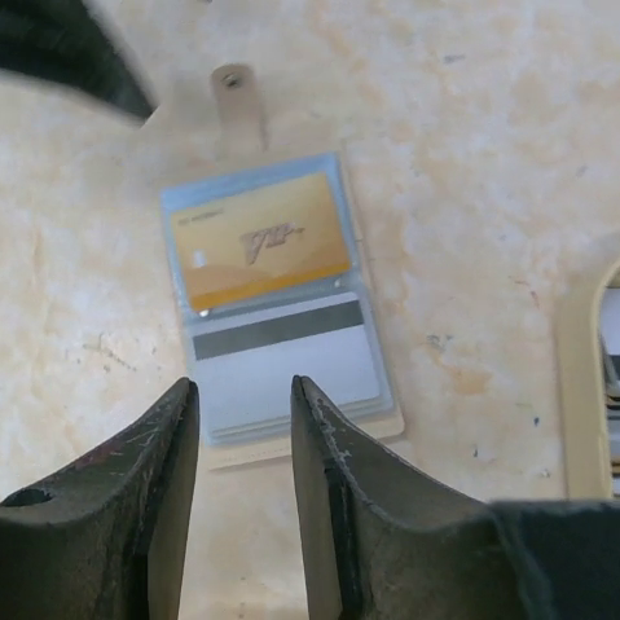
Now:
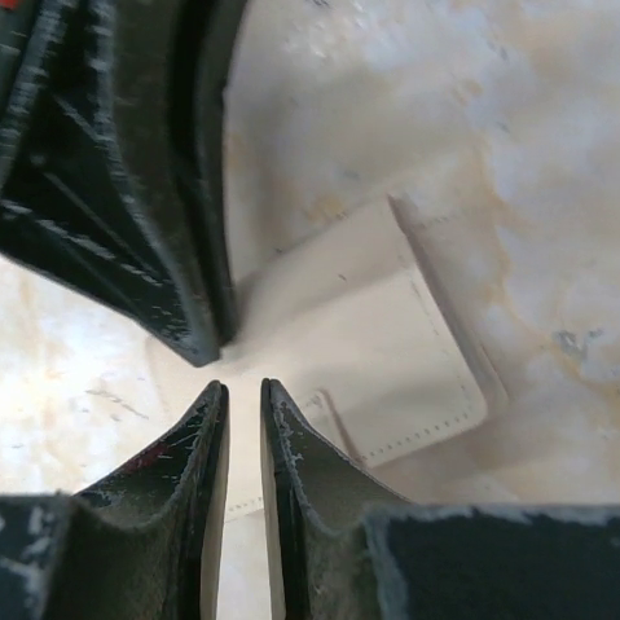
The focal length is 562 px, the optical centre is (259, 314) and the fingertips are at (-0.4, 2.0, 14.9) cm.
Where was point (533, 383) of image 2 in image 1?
[414, 364]
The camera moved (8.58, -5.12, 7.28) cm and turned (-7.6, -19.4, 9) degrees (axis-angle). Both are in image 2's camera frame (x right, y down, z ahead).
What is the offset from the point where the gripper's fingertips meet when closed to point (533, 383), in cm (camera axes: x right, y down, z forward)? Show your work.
Match in image 1: (414, 364)
Lens distortion: small
Corrected for the turn = (414, 364) rotated by (7.6, 19.4, -9) degrees = (650, 245)
Disparity in y = 245 - 383 = -138 px
Pixels from centre = 245 - 314 = -69 px
Depth = (focal length × move down - pixels from centre × move ahead) / disparity = (562 × (-5.12) - (-69) × 7.28) / (-138) = (-2877.44 - (-502.32)) / (-138) = -2375.12 / (-138) = 17.2 cm
Right of the camera = (x - centre x) × depth / focal length = (533 - 259) × 17.2 / 562 = 8.4 cm
Down from the camera = (y - centre y) × depth / focal length = (383 - 314) × 17.2 / 562 = 2.1 cm
From the fingertips = (right, down, depth) - fingertips = (8.4, 2.1, 17.2) - (-0.4, 2.0, 14.9) = (8.8, 0.1, 2.3) cm
Would the fingertips close on that exact spot? no
